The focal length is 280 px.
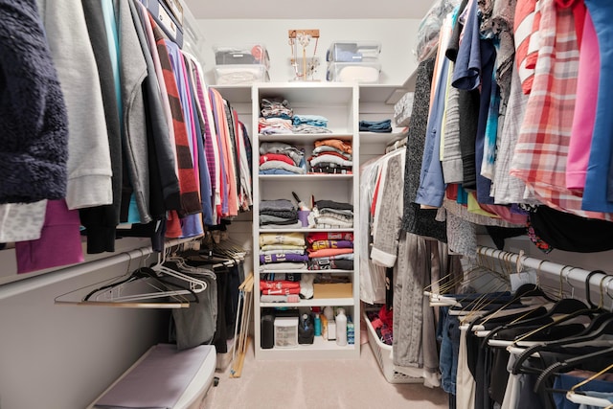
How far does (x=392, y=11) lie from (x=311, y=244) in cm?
201

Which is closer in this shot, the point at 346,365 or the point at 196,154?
the point at 196,154

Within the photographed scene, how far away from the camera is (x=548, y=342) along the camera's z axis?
63cm

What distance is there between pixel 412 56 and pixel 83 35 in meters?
2.47

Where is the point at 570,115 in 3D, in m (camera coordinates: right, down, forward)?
(0.49, -0.17, 0.51)

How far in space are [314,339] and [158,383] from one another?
1157 mm

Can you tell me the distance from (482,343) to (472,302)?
0.23 metres

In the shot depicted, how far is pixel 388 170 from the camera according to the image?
1.55 m

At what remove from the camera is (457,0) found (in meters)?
1.27

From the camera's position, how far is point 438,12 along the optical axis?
1.39 m

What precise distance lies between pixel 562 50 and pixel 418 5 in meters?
2.19

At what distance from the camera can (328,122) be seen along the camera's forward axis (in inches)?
91.6

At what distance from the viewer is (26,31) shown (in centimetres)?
34

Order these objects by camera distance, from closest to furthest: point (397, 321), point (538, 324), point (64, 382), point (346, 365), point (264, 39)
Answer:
point (538, 324)
point (64, 382)
point (397, 321)
point (346, 365)
point (264, 39)

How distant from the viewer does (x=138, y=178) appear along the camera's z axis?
63 cm

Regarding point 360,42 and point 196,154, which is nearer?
point 196,154

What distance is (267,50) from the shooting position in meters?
2.32

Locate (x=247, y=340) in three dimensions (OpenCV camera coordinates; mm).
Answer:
(-457, 1056, 2141)

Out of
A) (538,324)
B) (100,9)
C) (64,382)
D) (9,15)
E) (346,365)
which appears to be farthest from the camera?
(346,365)

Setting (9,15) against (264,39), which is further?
(264,39)

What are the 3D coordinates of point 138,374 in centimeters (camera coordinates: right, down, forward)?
(-75, 76, 123)

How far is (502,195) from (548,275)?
654mm

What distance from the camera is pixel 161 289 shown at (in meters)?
1.39
